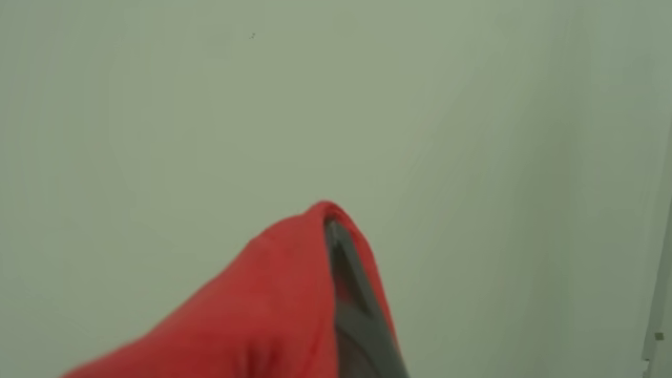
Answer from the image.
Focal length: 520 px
Prompt: For this image, determine the depth of the pale wall at pixel (x=80, y=17).
Response: 38.4 centimeters.

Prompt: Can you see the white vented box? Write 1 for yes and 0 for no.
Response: 0

